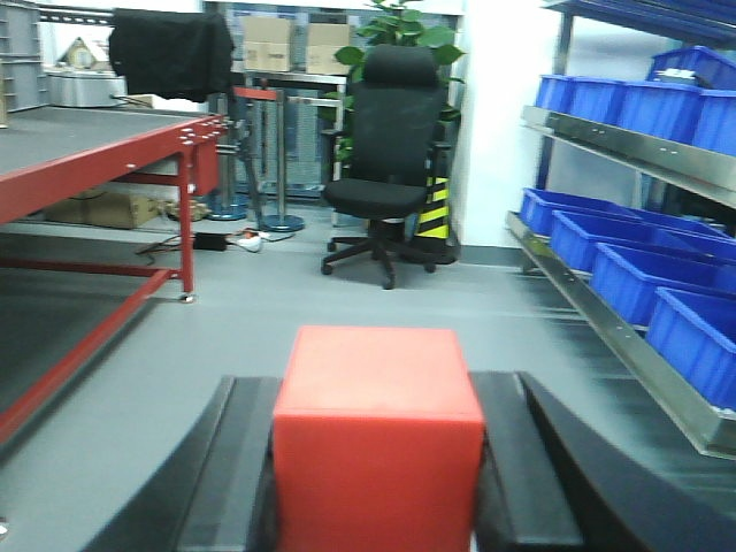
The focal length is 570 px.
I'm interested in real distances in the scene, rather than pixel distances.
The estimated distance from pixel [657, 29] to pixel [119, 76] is two hundred thirty-eight centimetres.
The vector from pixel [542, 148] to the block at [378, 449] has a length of two hundred ninety-eight centimetres.
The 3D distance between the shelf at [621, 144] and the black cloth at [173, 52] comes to one hundred eighty-two centimetres.
